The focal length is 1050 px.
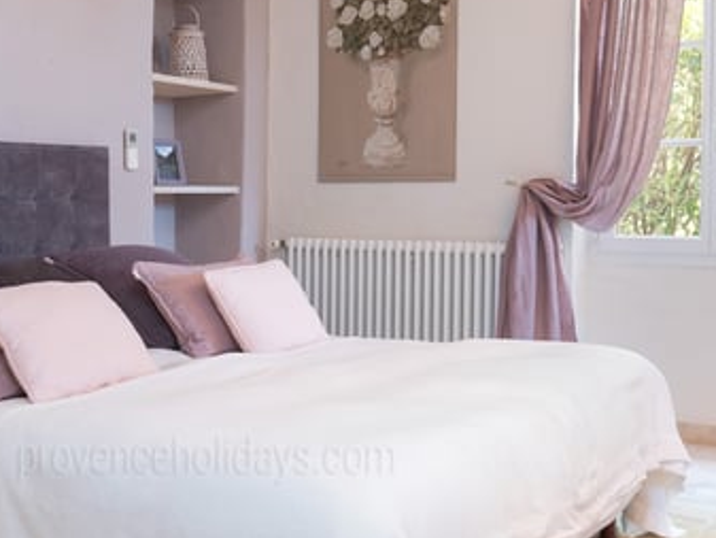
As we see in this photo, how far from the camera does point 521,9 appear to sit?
4695 millimetres

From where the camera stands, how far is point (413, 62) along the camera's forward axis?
16.1ft

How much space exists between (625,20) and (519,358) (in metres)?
2.00

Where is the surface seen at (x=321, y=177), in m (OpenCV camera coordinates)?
(-0.18, -0.45, 5.16)

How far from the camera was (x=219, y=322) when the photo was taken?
3304mm

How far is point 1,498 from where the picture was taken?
2106 millimetres

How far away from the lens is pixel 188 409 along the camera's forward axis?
223 cm

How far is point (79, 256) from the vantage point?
3472 millimetres

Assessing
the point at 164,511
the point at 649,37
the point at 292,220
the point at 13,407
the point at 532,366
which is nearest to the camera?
the point at 164,511

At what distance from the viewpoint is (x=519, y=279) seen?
457 cm

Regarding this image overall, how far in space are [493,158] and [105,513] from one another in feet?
10.4

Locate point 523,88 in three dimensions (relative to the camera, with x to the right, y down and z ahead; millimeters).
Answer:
(708, -786, 4709)

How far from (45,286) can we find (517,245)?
2.41 m

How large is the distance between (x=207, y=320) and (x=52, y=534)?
130 cm

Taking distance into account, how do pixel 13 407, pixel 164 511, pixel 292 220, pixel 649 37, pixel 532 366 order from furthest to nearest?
pixel 292 220 → pixel 649 37 → pixel 532 366 → pixel 13 407 → pixel 164 511

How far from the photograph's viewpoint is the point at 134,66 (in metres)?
4.29

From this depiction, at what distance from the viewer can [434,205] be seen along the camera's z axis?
16.1 ft

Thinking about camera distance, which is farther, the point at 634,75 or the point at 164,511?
the point at 634,75

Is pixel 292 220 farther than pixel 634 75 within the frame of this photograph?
Yes

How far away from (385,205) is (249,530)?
331 cm

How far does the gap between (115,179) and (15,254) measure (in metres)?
0.73

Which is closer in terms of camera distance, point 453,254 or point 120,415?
point 120,415

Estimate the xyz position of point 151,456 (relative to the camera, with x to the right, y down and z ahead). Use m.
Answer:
(-0.39, 0.36, 1.99)
